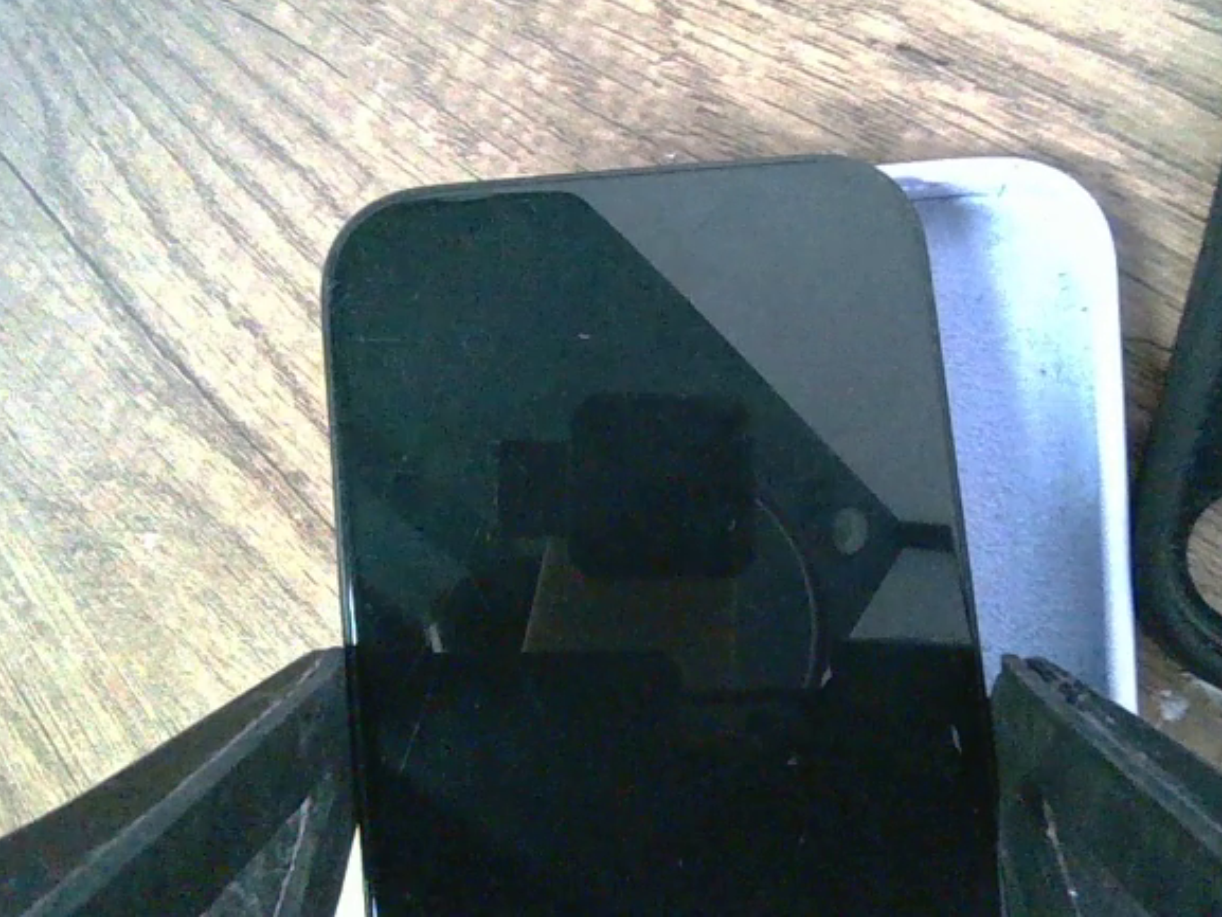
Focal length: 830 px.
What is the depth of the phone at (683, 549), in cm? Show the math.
Actual span ≈ 7.3 cm
Endpoints: (341, 573), (960, 531)
Span in pixels = √((960 - 341)² + (573 - 531)²) = 620 px
Depth = focal length · actual span / span in pixels = 830 · 7.3 / 620 = 9.8 cm
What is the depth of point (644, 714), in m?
0.096
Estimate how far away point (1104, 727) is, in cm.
7.4
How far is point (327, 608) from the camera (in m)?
0.143
